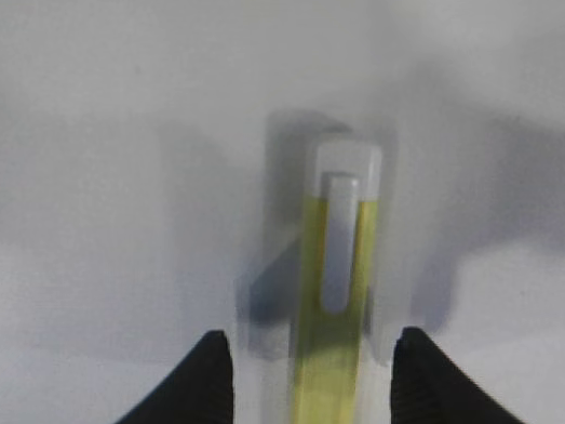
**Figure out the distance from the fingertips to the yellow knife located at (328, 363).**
0.7 cm, roughly.

